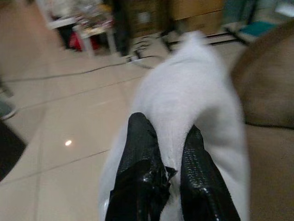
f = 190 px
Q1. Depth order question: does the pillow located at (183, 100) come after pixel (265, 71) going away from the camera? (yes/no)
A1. No.

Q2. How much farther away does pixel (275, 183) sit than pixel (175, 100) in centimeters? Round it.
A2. The distance from the camera to pixel (275, 183) minus the distance to pixel (175, 100) comes out to 38 centimeters.

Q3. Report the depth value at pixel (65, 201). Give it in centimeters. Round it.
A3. The image puts pixel (65, 201) at a depth of 88 centimeters.

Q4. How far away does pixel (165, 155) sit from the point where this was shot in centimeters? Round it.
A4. In camera coordinates, pixel (165, 155) has a depth of 6 centimeters.

